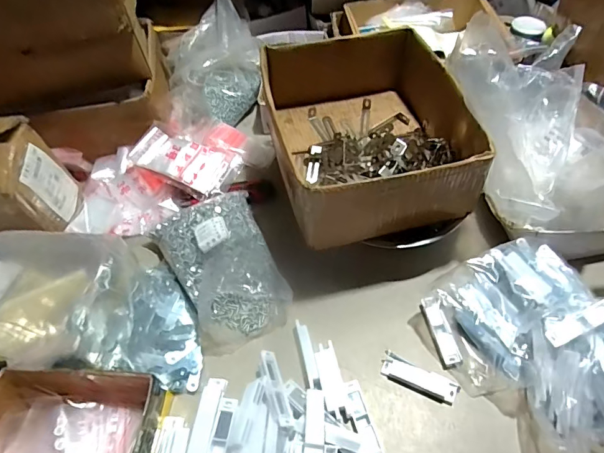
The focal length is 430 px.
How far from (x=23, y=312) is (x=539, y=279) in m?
0.616

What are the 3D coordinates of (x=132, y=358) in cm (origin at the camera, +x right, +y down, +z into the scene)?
(-21.0, 16.4, 55.9)

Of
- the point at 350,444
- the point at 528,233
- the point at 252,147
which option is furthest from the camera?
the point at 252,147

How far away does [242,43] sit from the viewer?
0.813 metres

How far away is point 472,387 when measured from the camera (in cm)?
52.2

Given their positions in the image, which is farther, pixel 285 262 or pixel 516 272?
pixel 285 262

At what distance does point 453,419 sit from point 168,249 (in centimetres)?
43.7

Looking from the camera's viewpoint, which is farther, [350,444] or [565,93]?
[565,93]

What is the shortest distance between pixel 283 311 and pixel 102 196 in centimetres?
35.0

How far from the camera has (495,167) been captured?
2.115 feet

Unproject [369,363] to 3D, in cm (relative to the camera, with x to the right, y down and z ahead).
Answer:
(8.8, 17.6, 55.2)

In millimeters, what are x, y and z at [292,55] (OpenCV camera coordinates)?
(-14, -264, 674)

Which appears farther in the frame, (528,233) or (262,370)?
(528,233)

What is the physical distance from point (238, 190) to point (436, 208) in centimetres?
31.9

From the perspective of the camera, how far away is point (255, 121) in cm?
86.0

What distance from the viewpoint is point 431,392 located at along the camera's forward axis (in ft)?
1.714

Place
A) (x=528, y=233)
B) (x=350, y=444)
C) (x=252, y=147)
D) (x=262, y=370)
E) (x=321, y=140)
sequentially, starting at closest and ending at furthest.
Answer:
(x=350, y=444), (x=262, y=370), (x=528, y=233), (x=321, y=140), (x=252, y=147)

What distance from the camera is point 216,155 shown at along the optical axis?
73.6 cm

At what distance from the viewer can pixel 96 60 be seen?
0.688 m

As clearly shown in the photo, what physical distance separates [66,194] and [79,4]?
0.879 feet

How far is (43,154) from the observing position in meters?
0.663

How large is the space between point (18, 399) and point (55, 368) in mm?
71

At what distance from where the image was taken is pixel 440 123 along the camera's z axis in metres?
0.647
